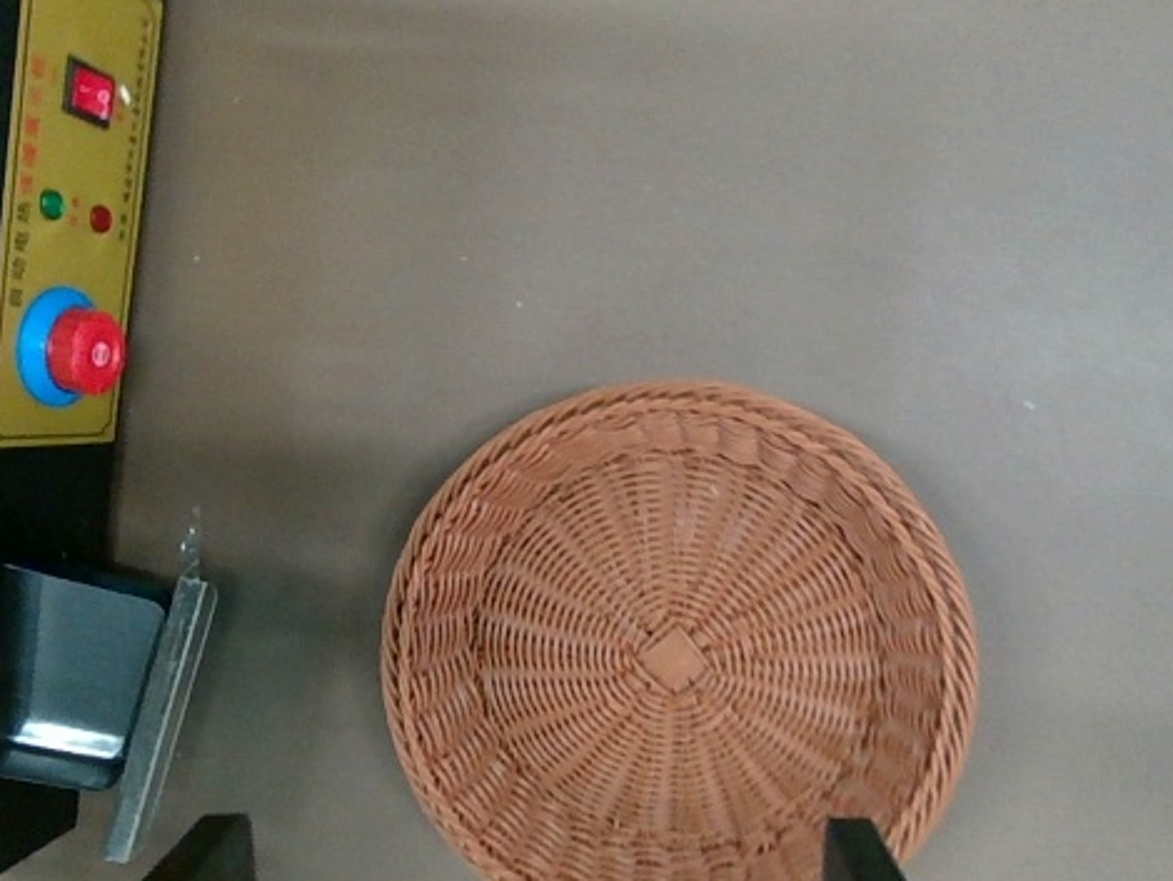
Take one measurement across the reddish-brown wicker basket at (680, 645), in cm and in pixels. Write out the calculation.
Real size ≈ 29.1 cm
Edge pixels: (383, 666), (974, 666)
Size in the image = 974 - 383 = 591 px
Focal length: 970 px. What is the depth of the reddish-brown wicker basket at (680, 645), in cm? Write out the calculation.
Depth = focal length * real size / size in the image = 970 * 29.1 / 591 = 47.8 cm
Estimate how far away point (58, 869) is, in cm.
60.1
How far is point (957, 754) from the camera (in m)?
0.46
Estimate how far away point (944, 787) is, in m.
0.47
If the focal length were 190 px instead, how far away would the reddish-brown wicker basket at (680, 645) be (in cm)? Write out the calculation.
Depth = focal length * real size / size in the image = 190 * 29.1 / 591 = 9.4 cm
